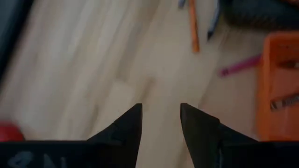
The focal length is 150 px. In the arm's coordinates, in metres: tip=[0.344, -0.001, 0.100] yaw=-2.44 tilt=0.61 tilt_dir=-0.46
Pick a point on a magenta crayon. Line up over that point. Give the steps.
Magenta crayon: at (240, 65)
Where the gripper would land: (178, 113)
Gap right in the picture ≈ 0.082 m
Gap up in the picture ≈ 0.059 m
Picture right, in the arm's axes = (cos(yaw), sin(yaw)) = (cos(-2.44), sin(-2.44)) = (-0.764, -0.645)
Picture up, in the arm's axes = (-sin(yaw), cos(yaw)) = (0.645, -0.764)
Move = gap right * picture right + gap up * picture up = 0.082 * (-0.764, -0.645) + 0.059 * (0.645, -0.764) = (-0.025, -0.098) m
Target = tip + move = (0.344, -0.001) + (-0.025, -0.098) = (0.319, -0.099) m
Distance to move = sqrt((-0.025)^2 + (-0.098)^2) = 0.101 m
Lined up before the move (within 0.02 m)? 0.101 >= 0.02, so no
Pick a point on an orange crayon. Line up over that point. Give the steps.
Orange crayon: at (194, 32)
Where the gripper would land: (178, 113)
Gap right in the picture ≈ 0.028 m
Gap up in the picture ≈ 0.112 m
Picture right, in the arm's axes = (cos(yaw), sin(yaw)) = (cos(-2.44), sin(-2.44)) = (-0.764, -0.645)
Picture up, in the arm's axes = (-sin(yaw), cos(yaw)) = (0.645, -0.764)
Move = gap right * picture right + gap up * picture up = 0.028 * (-0.764, -0.645) + 0.112 * (0.645, -0.764) = (0.051, -0.104) m
Target = tip + move = (0.344, -0.001) + (0.051, -0.104) = (0.395, -0.105) m
Distance to move = sqrt(0.051^2 + (-0.104)^2) = 0.116 m
Lined up before the move (within 0.02 m)? 0.116 >= 0.02, so no
